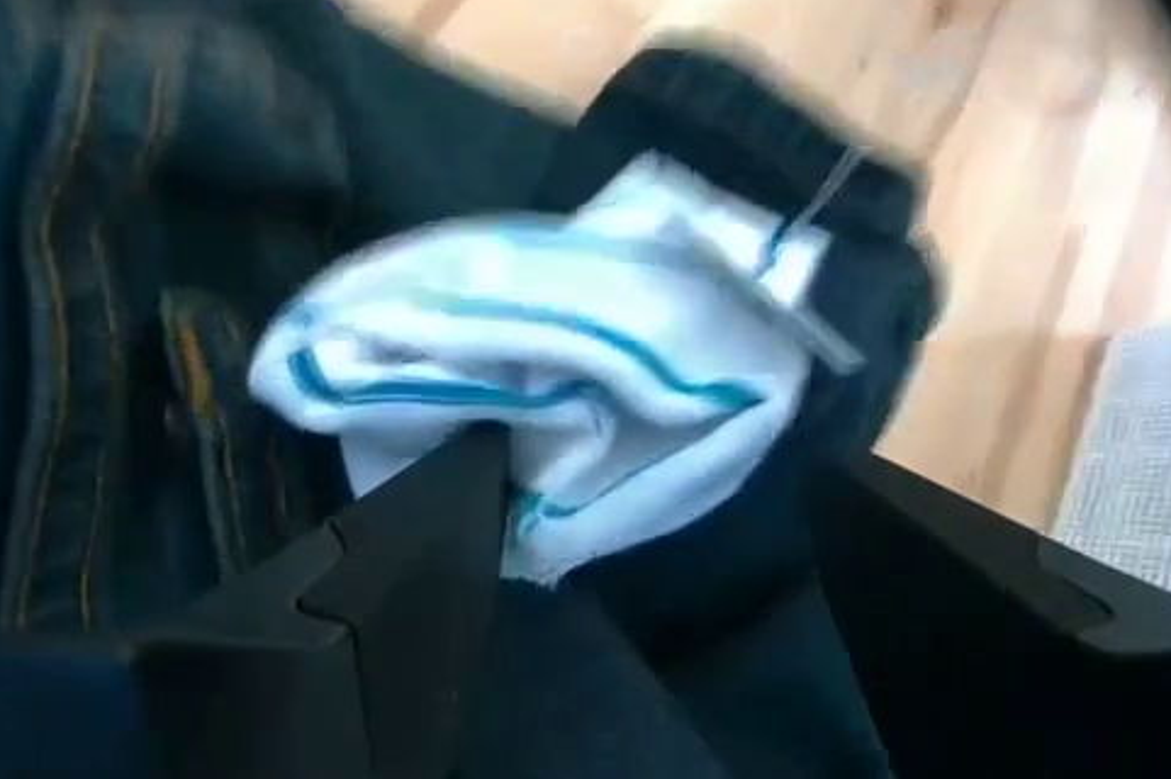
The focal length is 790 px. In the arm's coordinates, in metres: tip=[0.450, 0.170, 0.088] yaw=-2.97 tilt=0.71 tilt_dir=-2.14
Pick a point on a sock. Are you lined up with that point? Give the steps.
Sock: pixel (529, 534)
Spot straight below the gripper: (450, 471)
Gap right in the image ≈ -0.007 m (measured in the arm's xy plane; from this camera angle, the point appears right of the landing spot)
Gap up in the image ≈ -0.009 m
Image right, in the arm's axes = (cos(yaw), sin(yaw)) = (cos(-2.97), sin(-2.97)) = (-0.985, -0.171)
Image up, in the arm's axes = (-sin(yaw), cos(yaw)) = (0.171, -0.985)
Move = gap right × image right + gap up × image up = -0.007 × (-0.985, -0.171) + (-0.009) × (0.171, -0.985) = (0.005, 0.010) m
Target = tip + move = (0.450, 0.170) + (0.005, 0.010) = (0.455, 0.180) m
Distance to move = √(0.005² + 0.010²) = 0.011 m
Lined up (within 0.02 m)? 0.011 < 0.02, so yes
